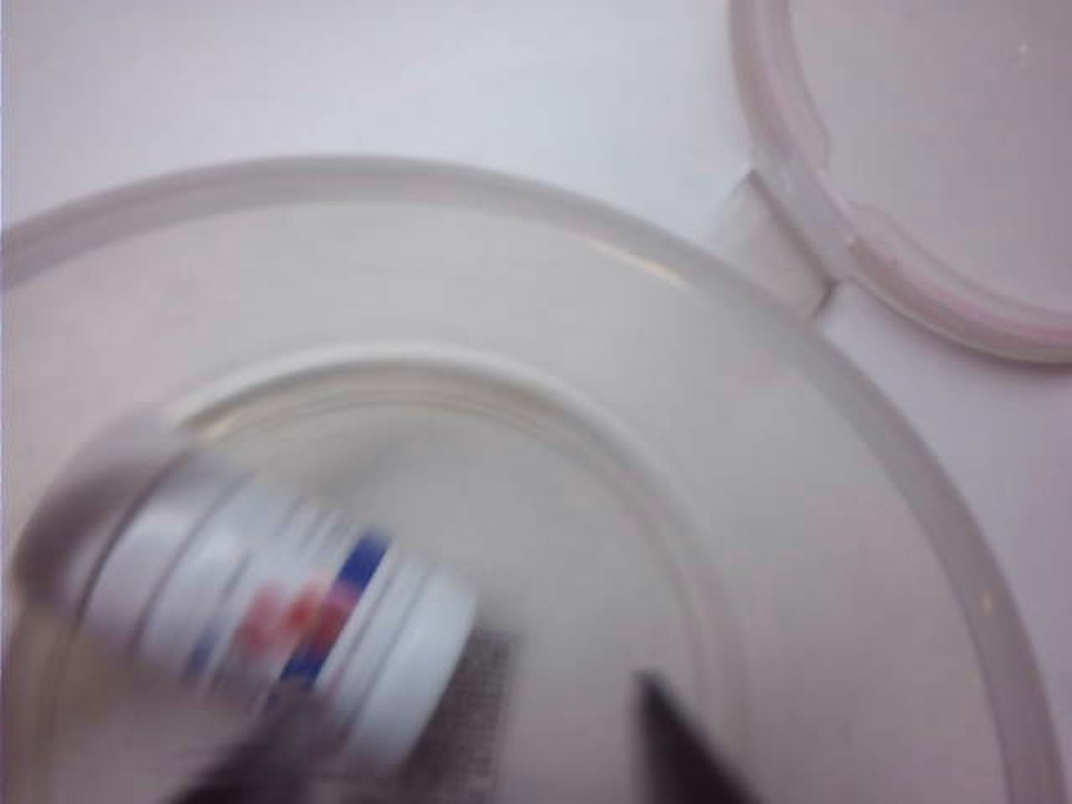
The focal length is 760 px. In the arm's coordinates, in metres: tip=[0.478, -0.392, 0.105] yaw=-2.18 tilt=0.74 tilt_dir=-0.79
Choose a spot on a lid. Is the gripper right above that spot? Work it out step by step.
Lid: pixel (913, 121)
Spot straight below the gripper: (452, 659)
Offset right in the picture ≈ 0.102 m
Offset up in the picture ≈ 0.125 m
Picture right, in the arm's axes = (cos(yaw), sin(yaw)) = (cos(-2.18), sin(-2.18)) = (-0.572, -0.820)
Picture up, in the arm's axes = (-sin(yaw), cos(yaw)) = (0.820, -0.572)
Move = offset right × picture right + offset up × picture up = 0.102 × (-0.572, -0.820) + 0.125 × (0.820, -0.572) = (0.044, -0.155) m
Target = tip + move = (0.478, -0.392) + (0.044, -0.155) = (0.522, -0.547) m
Distance to move = √(0.044² + (-0.155)²) = 0.161 m
Lined up (within 0.02 m)? 0.161 ≥ 0.02, so no
